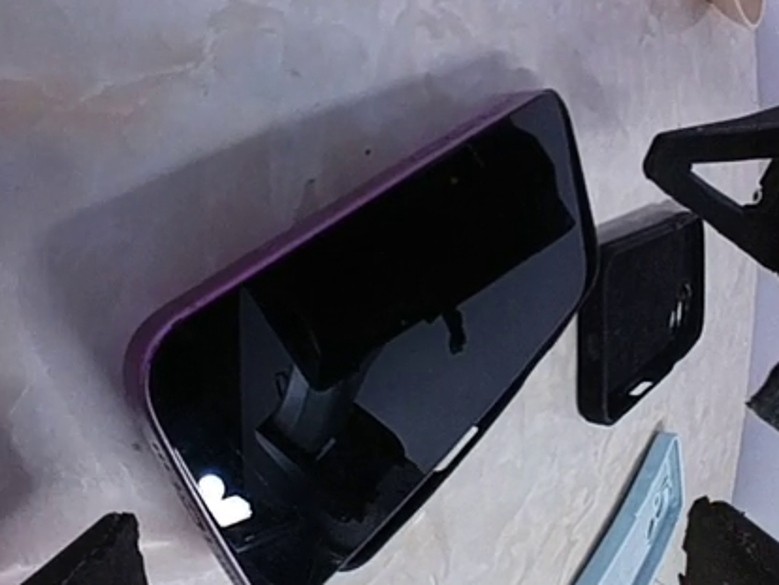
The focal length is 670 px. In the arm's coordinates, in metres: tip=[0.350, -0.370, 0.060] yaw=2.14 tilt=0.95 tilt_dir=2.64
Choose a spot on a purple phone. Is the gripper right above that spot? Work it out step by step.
Purple phone: pixel (315, 386)
Where the gripper would land: (274, 493)
Error right in the image ≈ 0.012 m
Error up in the image ≈ 0.019 m
Image right, in the arm's axes = (cos(yaw), sin(yaw)) = (cos(2.14), sin(2.14)) = (-0.539, 0.842)
Image up, in the arm's axes = (-sin(yaw), cos(yaw)) = (-0.842, -0.539)
Move = error right · image right + error up · image up = 0.012 · (-0.539, 0.842) + 0.019 · (-0.842, -0.539) = (-0.022, 0.000) m
Goal = tip + move = (0.350, -0.370) + (-0.022, 0.000) = (0.328, -0.370) m
Distance to move = √((-0.022)² + 0.000²) = 0.022 m
Lined up (within 0.02 m)? 0.022 ≥ 0.02, so no
